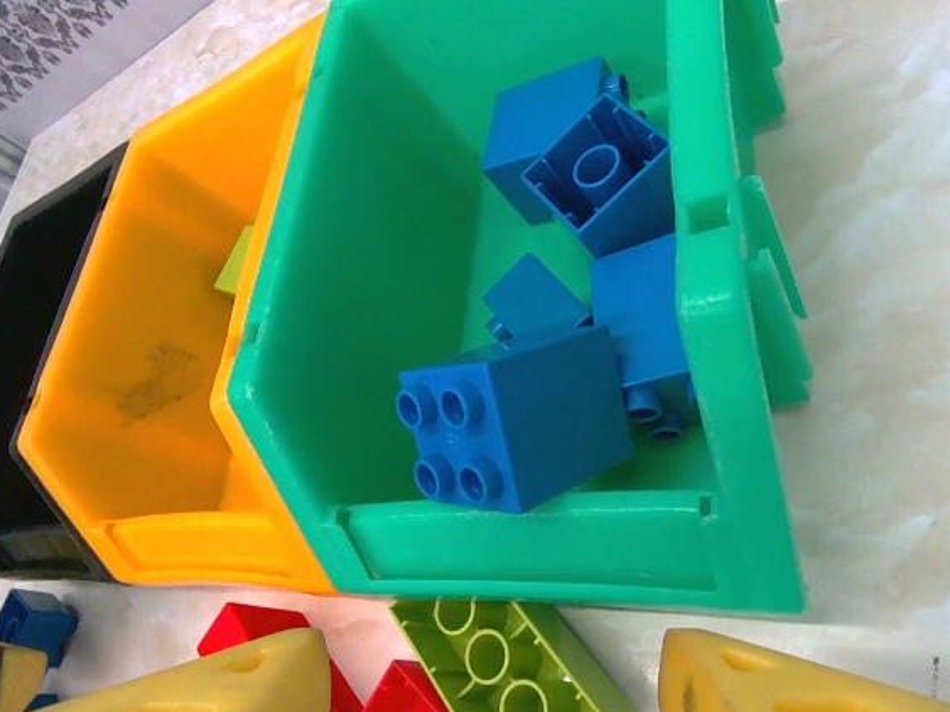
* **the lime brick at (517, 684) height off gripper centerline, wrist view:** 54 mm down
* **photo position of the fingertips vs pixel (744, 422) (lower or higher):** lower
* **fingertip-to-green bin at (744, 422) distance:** 54 mm
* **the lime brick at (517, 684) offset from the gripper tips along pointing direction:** 44 mm
